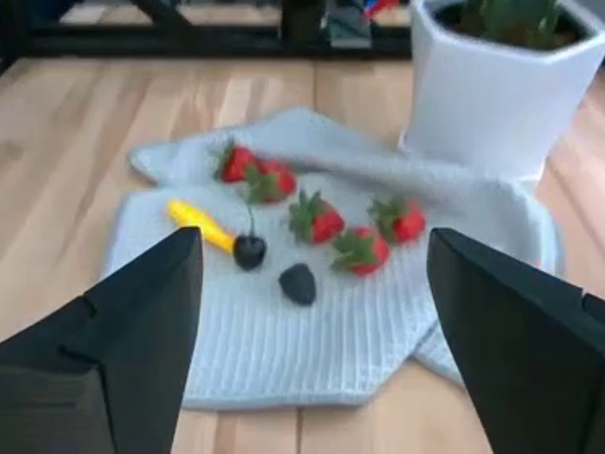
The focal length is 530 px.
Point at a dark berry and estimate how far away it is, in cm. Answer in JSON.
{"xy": [299, 278], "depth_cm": 34.9}
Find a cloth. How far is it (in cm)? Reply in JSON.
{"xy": [284, 354], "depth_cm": 31.5}
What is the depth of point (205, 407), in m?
0.293
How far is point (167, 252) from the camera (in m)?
0.094
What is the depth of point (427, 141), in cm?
42.3
